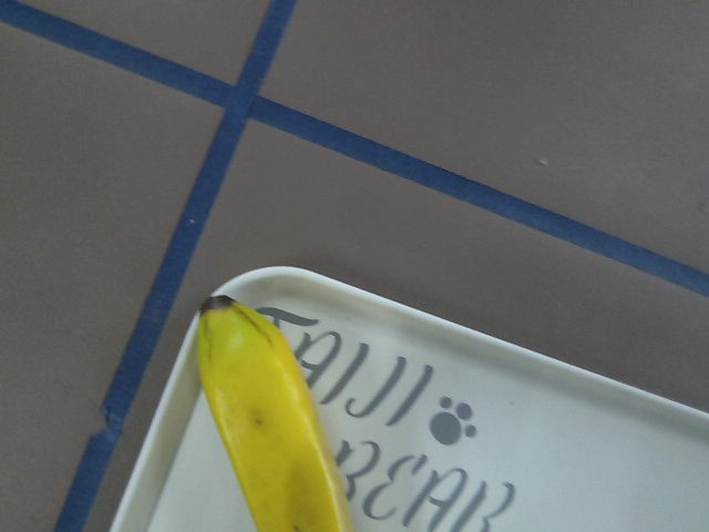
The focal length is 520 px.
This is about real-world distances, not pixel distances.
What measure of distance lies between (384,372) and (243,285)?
2.61 inches

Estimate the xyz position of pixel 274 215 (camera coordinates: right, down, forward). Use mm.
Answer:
(-32, -21, 206)

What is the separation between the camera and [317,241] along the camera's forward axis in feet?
0.682

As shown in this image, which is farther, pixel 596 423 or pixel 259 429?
pixel 596 423

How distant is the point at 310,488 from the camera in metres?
0.168

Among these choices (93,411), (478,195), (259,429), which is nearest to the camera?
(259,429)

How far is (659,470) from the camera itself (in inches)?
8.71

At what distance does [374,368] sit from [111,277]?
108 mm

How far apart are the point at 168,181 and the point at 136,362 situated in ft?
0.234

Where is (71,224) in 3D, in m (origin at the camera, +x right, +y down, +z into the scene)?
(-0.108, -0.017, 0.196)

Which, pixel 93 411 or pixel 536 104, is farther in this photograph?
pixel 536 104

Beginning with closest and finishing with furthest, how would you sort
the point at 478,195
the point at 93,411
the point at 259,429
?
the point at 259,429 → the point at 93,411 → the point at 478,195

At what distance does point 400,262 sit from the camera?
0.212 meters

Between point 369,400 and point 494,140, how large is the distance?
121 mm

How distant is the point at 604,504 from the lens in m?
0.218

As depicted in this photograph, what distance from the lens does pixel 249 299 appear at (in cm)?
19.8

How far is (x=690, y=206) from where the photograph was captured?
0.752 ft

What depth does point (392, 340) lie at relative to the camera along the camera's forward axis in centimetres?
20.8

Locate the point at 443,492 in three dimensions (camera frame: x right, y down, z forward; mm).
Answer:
(36, 91, 209)

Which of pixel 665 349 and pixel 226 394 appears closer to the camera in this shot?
pixel 226 394

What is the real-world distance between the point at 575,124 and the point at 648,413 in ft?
0.421

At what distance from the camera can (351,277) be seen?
0.685 ft

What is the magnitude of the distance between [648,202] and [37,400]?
0.861 feet
